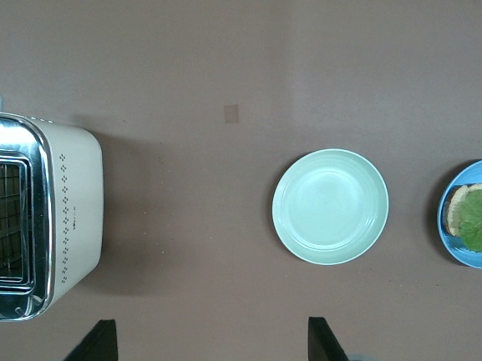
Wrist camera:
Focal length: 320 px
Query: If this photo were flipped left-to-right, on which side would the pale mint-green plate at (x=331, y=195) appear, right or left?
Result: left
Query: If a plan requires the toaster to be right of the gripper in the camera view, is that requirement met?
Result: no
